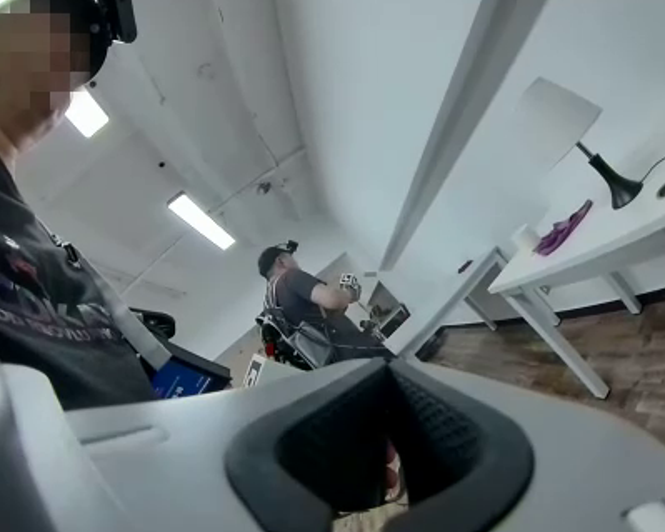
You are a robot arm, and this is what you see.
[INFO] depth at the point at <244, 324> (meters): 4.31
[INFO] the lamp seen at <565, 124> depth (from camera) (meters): 0.34
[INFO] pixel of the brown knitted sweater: Brown knitted sweater not found.
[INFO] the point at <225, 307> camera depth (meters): 4.35
